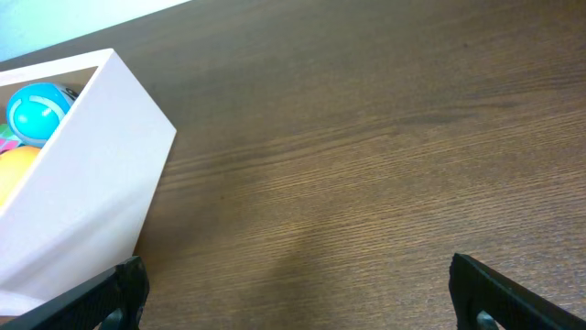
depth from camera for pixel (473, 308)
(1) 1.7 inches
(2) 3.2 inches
(2)
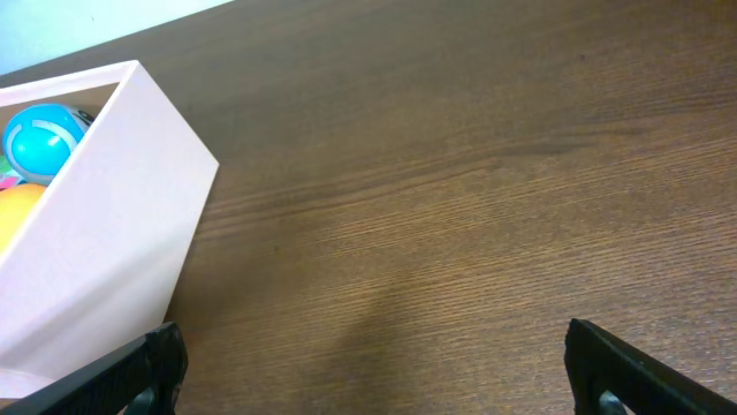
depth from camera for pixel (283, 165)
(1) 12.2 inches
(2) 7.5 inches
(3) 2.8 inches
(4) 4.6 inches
(1)
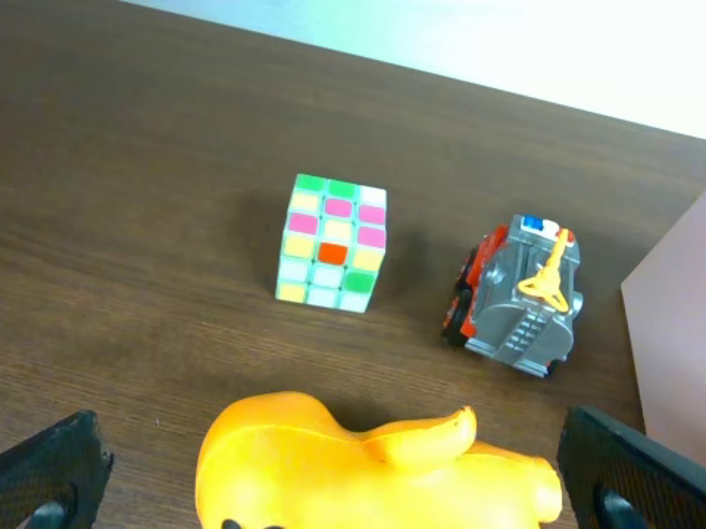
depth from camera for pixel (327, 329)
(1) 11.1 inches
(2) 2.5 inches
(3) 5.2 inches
(1)
